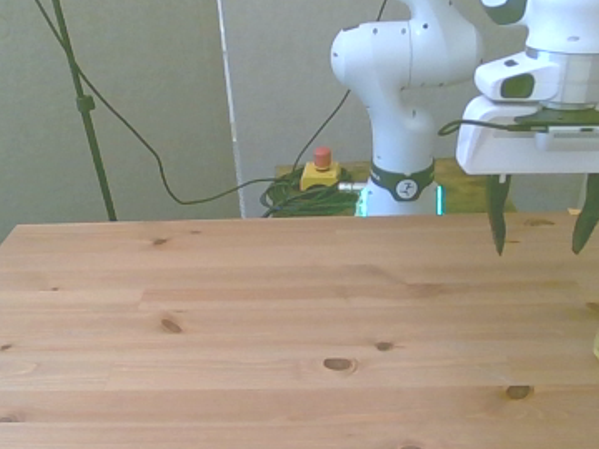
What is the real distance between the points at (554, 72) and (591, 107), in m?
0.064
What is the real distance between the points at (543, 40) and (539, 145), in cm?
10.3
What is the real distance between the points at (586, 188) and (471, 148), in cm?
14.0
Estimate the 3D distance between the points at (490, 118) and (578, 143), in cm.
9.6
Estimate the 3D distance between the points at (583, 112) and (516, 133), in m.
0.064
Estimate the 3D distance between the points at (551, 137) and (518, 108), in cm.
5.2
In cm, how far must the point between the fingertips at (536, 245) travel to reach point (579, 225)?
4.9
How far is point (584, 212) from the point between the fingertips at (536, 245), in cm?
6.2
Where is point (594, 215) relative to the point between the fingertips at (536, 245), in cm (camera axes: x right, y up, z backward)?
5.2, 3.1, 3.0
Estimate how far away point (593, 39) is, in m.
0.594
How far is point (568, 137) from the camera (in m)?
0.661
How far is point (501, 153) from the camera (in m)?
0.670
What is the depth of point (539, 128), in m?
0.660
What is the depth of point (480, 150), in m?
0.668
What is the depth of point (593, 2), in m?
0.579
